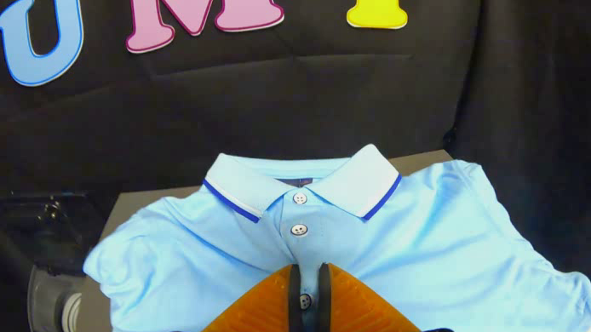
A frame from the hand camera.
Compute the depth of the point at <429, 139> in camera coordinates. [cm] 108.3 centimeters
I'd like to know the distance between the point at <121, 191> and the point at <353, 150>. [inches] 38.0 inches
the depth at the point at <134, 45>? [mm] 610 millimeters
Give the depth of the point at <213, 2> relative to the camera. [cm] 58.5 centimeters
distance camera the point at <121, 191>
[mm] 959 millimeters
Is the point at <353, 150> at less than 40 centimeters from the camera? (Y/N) N
